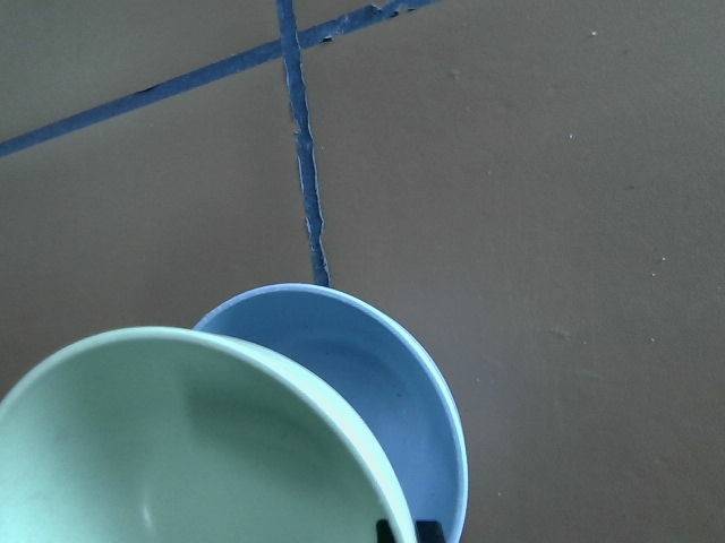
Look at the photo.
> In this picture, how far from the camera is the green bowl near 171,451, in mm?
189 mm.
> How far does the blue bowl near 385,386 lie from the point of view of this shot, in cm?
24.3 cm.
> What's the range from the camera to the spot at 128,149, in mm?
316 mm.
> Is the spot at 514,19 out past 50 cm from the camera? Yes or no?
No.
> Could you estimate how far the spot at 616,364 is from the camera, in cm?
21.9 cm.
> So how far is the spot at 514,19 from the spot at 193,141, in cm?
18.1 cm.
